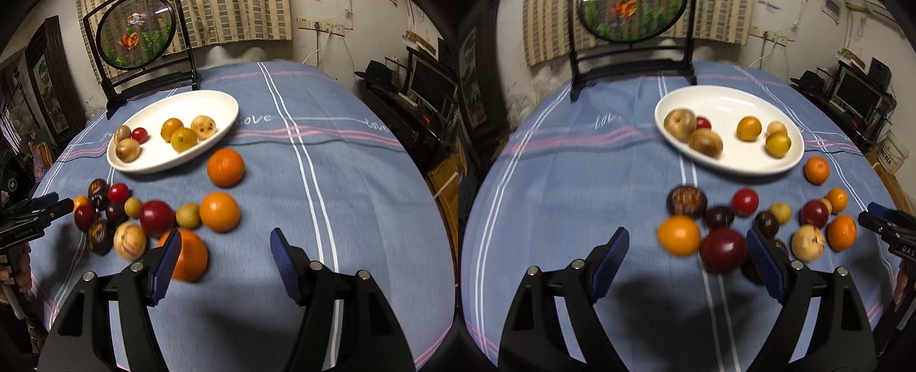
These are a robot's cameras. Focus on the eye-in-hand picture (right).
Input: need distance the white oval plate at (x=726, y=99) to the dark red fruit at (x=722, y=249)
a) 0.32 meters
b) 0.64 meters
Output: a
Input: need distance the spot at pixel (x=581, y=79) to the spot at pixel (x=587, y=272)
a) 1.08 meters
b) 0.53 meters
Output: b
Input: need distance the spot at pixel (x=623, y=268) to the spot at pixel (x=637, y=51)
a) 0.89 meters
b) 0.51 meters
Output: b
Input: need distance the spot at pixel (x=718, y=255) to the spot at pixel (x=748, y=151)
a) 0.18 meters
b) 0.09 meters
Output: a
Input: How far off is the dark red fruit at (x=722, y=249) from whoever took this picture?
a) 0.45 meters
b) 0.13 meters
c) 0.24 meters
Output: b
Input: Report the depth value at the spot at pixel (x=718, y=255).
a) 0.07 meters
b) 0.13 meters
Output: b
Input: From the camera, how far is the white oval plate at (x=726, y=99)?
a) 0.34 meters
b) 0.23 meters
Output: a
